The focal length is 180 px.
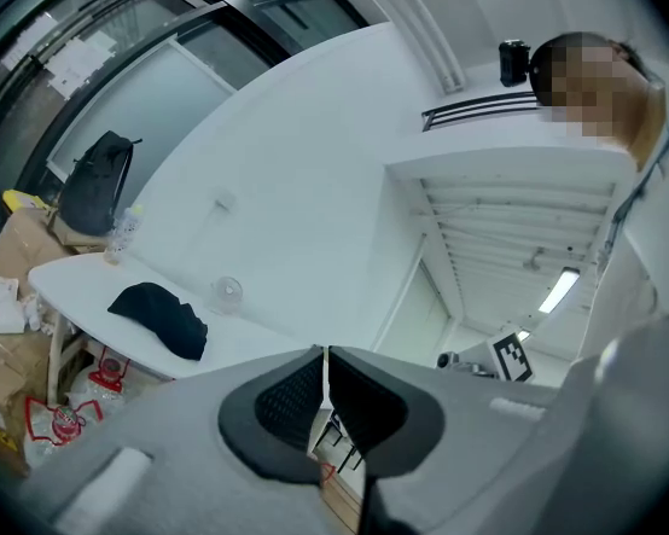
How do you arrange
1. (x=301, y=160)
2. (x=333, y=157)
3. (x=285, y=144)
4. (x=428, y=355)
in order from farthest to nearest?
1. (x=428, y=355)
2. (x=333, y=157)
3. (x=301, y=160)
4. (x=285, y=144)

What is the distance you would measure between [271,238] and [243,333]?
1.882ft

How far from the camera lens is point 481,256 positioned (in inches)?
96.60

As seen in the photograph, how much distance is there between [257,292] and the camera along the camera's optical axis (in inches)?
42.00

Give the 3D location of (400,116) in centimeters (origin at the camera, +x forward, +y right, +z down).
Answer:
(164.7, 76.9, -170.9)

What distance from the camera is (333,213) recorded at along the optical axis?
133.0 centimetres

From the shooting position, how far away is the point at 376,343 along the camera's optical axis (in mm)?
2091

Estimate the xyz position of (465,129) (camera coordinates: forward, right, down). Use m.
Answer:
(1.136, 1.136, -1.159)

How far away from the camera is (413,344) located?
3.57m

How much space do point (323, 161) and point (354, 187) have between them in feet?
1.18

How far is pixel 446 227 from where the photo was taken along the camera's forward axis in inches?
94.15

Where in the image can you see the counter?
(77, 280)

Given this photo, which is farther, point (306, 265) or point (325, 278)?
point (325, 278)

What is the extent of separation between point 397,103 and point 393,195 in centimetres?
113.2

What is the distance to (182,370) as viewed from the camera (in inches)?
12.59

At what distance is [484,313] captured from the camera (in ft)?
13.66

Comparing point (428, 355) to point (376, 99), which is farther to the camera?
point (428, 355)

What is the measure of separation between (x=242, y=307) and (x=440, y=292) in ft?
13.64
